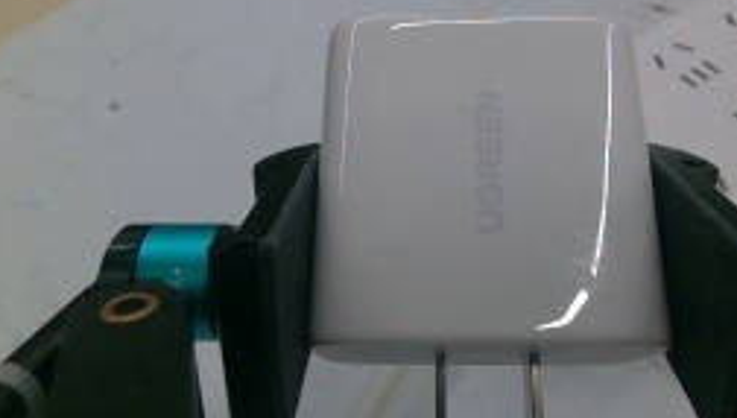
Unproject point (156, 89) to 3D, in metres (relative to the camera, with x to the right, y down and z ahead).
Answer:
(-0.097, -0.056, 0.300)

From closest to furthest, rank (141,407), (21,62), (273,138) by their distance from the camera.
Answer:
1. (141,407)
2. (273,138)
3. (21,62)

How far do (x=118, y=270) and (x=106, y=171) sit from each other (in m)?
0.203

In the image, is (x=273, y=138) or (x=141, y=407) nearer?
(x=141, y=407)

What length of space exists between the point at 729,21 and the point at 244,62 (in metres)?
0.216

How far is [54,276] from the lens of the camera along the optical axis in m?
0.245

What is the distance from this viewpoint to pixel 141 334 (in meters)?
0.070

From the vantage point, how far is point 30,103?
0.302m

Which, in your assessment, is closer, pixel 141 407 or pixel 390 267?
pixel 141 407

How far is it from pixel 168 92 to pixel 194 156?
0.045m

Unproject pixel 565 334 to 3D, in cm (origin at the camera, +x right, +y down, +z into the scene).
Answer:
(2.7, 1.7, 8.6)

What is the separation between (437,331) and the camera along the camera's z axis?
0.090m

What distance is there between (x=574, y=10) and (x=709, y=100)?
0.109m

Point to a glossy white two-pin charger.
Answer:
[481, 188]

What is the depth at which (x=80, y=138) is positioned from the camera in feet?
0.939

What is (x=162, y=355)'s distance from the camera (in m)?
0.067

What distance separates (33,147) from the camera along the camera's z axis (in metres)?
0.286

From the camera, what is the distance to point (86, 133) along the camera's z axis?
288 millimetres
